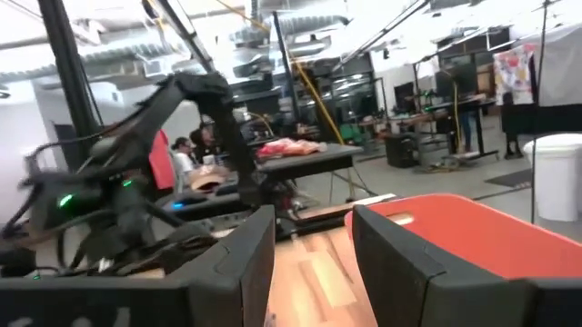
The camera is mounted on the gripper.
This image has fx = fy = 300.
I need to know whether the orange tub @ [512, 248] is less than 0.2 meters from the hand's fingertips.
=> no
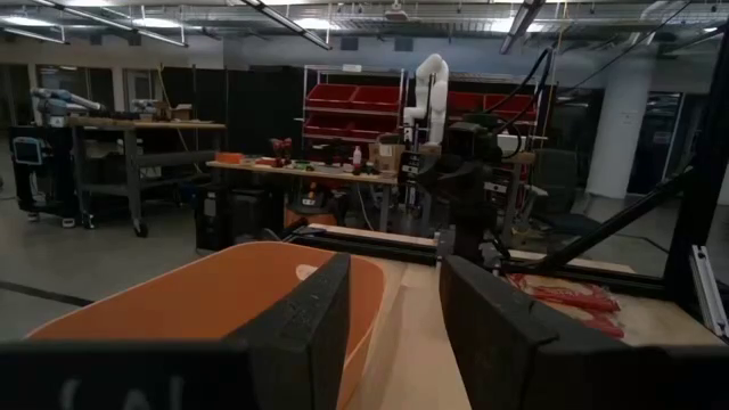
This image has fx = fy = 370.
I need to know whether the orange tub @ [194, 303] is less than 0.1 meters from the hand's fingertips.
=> no
